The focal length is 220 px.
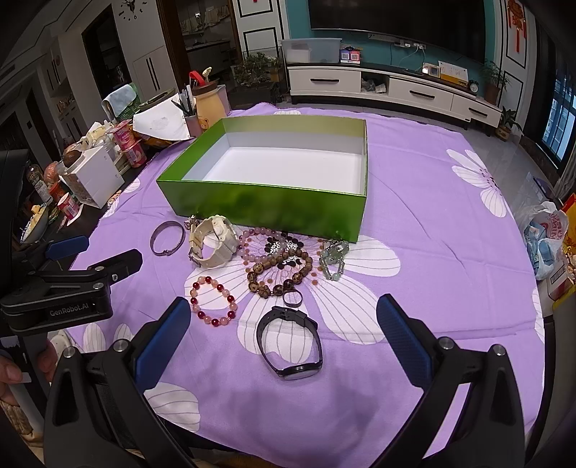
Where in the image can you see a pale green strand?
(332,257)

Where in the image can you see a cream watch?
[212,242]

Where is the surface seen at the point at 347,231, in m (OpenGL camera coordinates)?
(0.072, 0.003, -0.246)

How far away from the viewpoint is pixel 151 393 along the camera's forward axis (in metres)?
0.160

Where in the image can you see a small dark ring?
(292,297)

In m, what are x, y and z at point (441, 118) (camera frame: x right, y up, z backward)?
(1.400, 1.031, -1.415)

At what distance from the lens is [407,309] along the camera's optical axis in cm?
19.8

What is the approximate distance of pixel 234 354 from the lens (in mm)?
192

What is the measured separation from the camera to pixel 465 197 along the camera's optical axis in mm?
285

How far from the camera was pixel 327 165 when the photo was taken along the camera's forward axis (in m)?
0.359

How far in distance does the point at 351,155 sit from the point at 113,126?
0.711 m

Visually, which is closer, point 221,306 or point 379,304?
point 379,304

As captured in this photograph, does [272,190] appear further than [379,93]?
No

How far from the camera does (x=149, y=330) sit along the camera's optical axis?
74 mm

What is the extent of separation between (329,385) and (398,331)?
0.125 metres

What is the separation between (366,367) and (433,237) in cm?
18.8

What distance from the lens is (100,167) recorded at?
362 millimetres

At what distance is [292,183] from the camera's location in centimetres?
33.8

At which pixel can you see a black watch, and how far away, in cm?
[289, 341], 19.6 cm

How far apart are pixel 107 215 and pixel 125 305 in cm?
24.9

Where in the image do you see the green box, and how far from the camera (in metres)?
(266, 205), 0.250 metres

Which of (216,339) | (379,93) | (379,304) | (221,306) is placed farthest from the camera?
(379,93)
